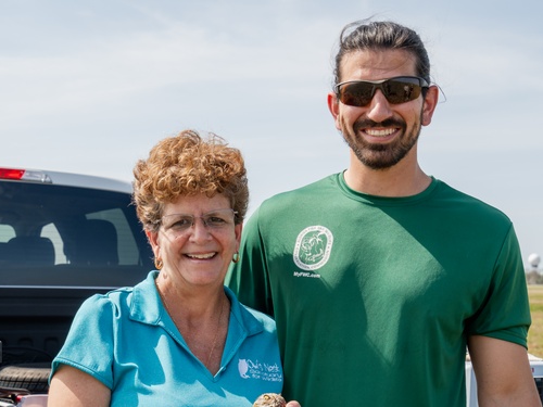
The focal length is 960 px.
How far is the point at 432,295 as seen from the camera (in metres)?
3.03

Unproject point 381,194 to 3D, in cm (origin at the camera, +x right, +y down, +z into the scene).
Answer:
(37, -3, 320)

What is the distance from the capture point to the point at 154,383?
2.75 metres

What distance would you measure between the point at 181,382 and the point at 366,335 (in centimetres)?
64

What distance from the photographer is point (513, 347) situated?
3.15m

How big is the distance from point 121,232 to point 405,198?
2203 mm

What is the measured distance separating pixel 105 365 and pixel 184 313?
37cm

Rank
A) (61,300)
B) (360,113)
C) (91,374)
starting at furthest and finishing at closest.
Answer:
(61,300) > (360,113) > (91,374)

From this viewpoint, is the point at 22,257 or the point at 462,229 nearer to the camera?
the point at 462,229

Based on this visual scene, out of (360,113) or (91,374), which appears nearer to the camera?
(91,374)

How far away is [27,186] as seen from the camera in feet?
15.7

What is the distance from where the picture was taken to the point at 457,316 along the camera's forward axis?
10.0 feet

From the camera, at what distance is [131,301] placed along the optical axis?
2.89 metres

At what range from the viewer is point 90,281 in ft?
15.9

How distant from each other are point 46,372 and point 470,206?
6.71 ft

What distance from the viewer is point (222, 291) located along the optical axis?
3.10 metres

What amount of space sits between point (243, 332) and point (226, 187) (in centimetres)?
46

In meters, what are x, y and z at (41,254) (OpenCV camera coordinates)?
(-1.15, 0.25, 4.81)

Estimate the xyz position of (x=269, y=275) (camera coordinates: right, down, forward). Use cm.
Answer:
(-1, 24, 323)

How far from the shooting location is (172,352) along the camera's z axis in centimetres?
283

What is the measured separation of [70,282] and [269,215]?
72.7 inches

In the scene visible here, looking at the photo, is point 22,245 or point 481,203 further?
point 22,245

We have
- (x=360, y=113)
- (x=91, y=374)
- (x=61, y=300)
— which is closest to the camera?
(x=91, y=374)
